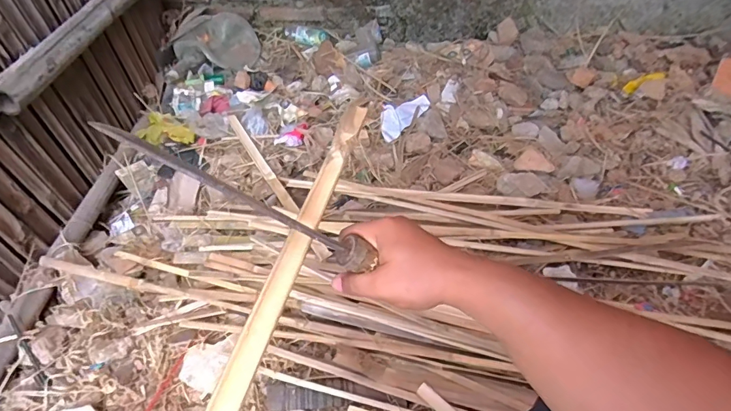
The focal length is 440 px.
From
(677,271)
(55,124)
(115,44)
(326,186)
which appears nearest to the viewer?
(326,186)

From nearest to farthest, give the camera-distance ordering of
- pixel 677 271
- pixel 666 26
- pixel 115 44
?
pixel 677 271 → pixel 115 44 → pixel 666 26

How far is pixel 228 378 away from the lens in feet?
1.074

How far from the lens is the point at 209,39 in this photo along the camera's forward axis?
136.2cm

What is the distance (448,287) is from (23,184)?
0.900 m

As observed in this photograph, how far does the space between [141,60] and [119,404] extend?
0.942 meters

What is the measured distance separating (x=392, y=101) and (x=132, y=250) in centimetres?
75.8

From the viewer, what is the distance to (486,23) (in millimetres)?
1432

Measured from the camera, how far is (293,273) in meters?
0.372

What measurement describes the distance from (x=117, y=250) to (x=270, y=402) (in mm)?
479

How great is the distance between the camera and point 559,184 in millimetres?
1001

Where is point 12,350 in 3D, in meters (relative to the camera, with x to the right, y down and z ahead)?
(-0.613, 0.252, 0.760)

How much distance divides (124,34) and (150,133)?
0.291 meters

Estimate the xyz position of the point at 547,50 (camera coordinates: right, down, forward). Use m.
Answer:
(0.566, -0.483, 1.365)

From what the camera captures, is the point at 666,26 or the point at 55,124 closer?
the point at 55,124

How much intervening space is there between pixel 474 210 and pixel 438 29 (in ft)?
2.494

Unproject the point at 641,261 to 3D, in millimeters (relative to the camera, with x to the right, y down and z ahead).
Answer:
(520, 105, 827)

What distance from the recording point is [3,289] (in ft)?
2.621

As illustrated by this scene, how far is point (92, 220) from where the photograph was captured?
3.174 ft

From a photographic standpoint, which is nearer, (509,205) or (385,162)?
(509,205)

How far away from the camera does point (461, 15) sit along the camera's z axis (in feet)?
4.620

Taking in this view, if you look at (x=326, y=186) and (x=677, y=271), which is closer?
(x=326, y=186)

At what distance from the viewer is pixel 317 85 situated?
1300mm
